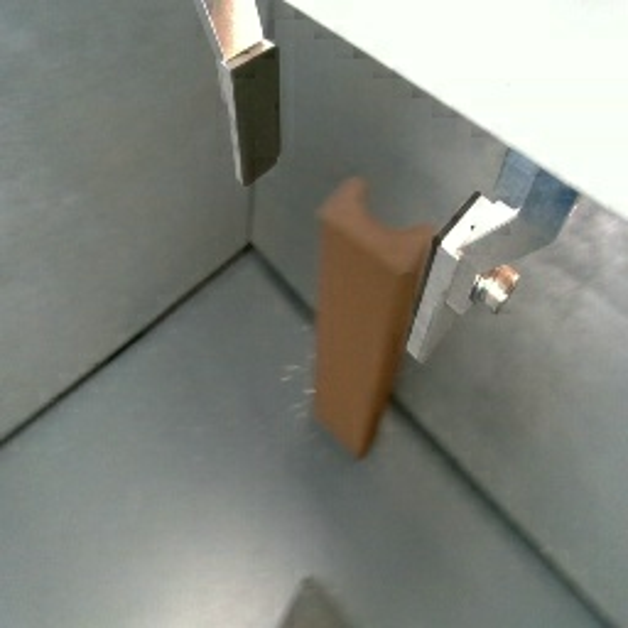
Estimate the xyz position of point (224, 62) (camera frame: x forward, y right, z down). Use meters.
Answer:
(0.120, -0.026, -0.060)

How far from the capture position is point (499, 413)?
0.849ft

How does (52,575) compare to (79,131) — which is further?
(79,131)

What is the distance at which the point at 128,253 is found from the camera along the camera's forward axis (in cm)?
31.7

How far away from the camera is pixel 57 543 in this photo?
9.85 inches

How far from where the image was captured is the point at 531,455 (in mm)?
248

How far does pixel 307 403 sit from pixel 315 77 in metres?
0.214

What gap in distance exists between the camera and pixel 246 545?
0.828ft

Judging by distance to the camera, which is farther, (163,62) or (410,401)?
(163,62)

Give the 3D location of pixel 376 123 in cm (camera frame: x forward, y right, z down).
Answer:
(30.7, 5.6, -11.6)

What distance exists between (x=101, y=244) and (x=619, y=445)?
0.374 metres

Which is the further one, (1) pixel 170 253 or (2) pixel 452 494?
(1) pixel 170 253

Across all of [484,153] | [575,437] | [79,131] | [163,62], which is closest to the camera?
[575,437]

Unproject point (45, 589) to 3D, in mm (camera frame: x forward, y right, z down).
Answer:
(237, -163, 128)

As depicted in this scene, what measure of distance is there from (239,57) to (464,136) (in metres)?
0.210

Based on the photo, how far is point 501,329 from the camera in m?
0.261

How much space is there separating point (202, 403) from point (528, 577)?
0.801 feet

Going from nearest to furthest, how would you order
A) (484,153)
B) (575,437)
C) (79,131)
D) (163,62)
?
1. (575,437)
2. (484,153)
3. (79,131)
4. (163,62)

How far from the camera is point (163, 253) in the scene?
0.332m

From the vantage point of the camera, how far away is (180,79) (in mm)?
334

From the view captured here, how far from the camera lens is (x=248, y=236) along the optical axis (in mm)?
374

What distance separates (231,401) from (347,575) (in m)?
0.127

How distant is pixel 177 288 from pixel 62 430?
12.1 cm
